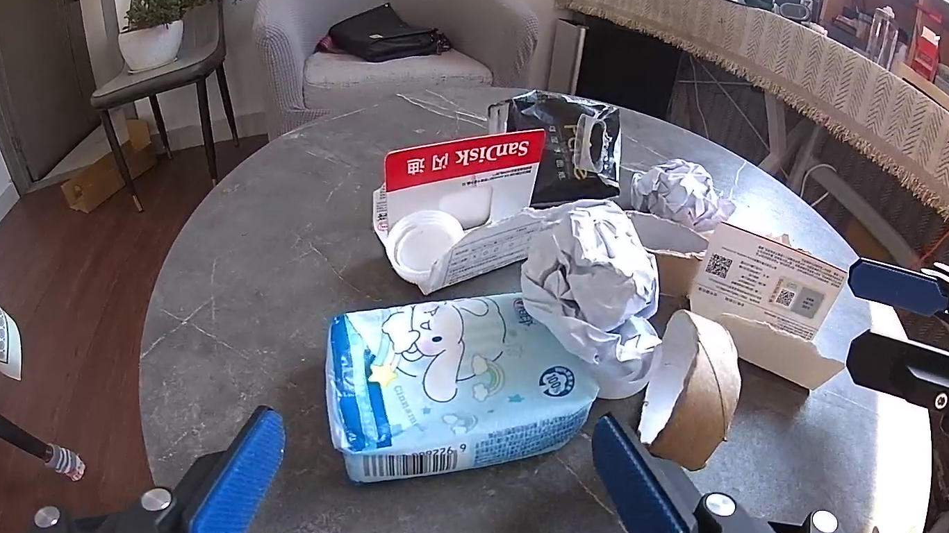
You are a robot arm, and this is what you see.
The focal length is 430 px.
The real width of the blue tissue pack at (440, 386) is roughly 77 millimeters.
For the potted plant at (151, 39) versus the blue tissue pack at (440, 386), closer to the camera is the blue tissue pack.
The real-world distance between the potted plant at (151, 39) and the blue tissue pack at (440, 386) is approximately 1368 millimeters.
